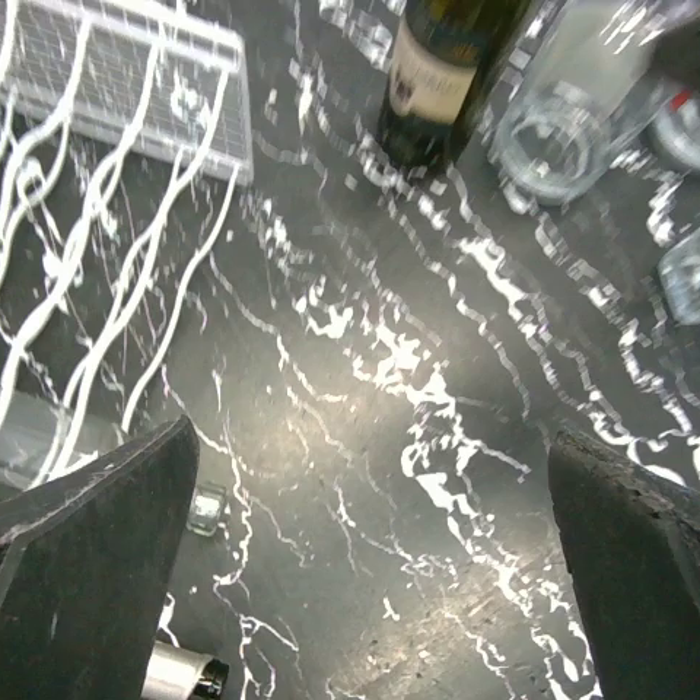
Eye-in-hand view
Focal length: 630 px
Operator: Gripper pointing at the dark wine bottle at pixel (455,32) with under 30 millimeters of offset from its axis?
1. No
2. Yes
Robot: 1
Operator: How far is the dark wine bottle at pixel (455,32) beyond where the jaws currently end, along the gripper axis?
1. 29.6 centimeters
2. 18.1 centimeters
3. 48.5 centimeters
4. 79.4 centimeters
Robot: 1
